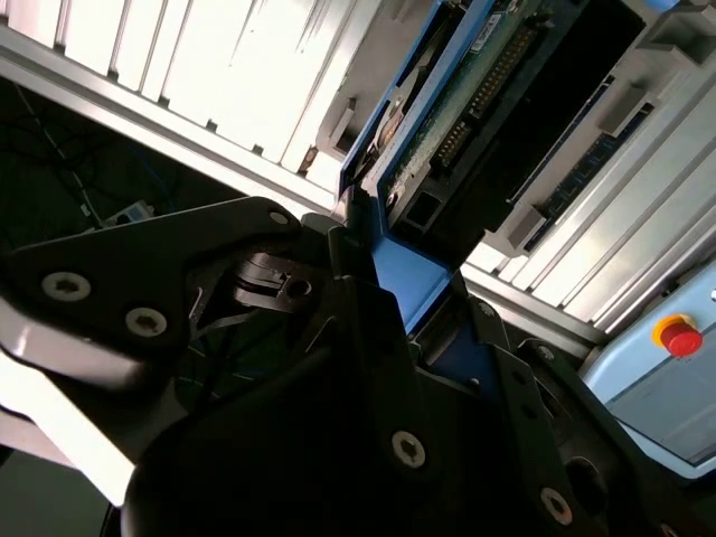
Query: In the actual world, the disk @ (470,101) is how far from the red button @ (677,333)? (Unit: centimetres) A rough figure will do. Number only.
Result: 38
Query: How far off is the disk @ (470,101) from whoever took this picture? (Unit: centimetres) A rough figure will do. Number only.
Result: 12
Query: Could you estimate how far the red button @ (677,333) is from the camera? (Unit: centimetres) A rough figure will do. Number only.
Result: 38
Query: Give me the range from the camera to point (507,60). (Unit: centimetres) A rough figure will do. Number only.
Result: 11
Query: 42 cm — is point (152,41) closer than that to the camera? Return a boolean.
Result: true
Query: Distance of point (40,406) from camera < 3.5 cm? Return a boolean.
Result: false
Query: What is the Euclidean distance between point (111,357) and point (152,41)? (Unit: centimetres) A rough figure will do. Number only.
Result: 33
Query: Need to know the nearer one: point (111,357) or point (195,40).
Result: point (111,357)
